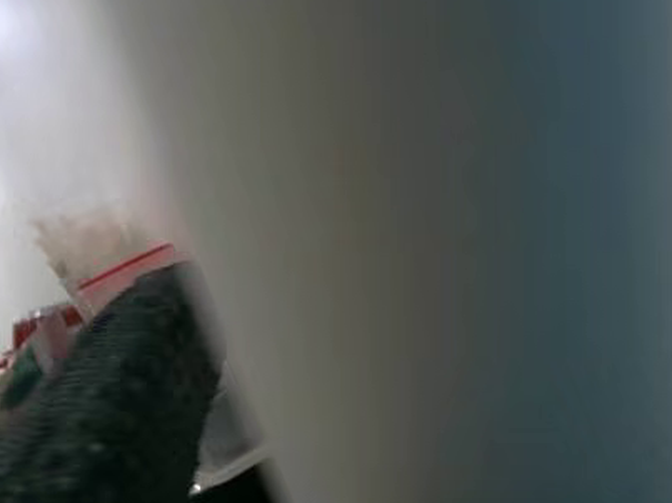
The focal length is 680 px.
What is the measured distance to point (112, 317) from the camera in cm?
8.2

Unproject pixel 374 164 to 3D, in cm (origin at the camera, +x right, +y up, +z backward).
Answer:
(0.3, 0.7, -5.6)

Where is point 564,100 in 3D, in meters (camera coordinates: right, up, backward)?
(0.019, 0.012, -0.054)

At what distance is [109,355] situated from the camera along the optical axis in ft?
0.23

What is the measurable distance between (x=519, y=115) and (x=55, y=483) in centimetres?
4.8

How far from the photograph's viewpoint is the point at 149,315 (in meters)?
0.08

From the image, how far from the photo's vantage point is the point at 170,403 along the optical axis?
0.241 ft

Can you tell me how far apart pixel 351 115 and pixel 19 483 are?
40 mm

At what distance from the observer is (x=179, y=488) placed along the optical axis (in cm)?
7.2

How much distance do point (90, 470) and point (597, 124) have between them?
5.2 cm

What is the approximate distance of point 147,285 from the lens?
0.292 feet

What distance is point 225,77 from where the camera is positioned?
0.206 ft

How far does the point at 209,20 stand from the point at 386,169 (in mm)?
23

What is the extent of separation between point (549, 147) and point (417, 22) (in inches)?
0.57

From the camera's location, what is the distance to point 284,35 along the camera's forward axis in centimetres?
5.7

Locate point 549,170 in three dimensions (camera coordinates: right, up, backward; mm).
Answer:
(17, 7, -55)

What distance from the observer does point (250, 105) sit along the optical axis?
0.06m
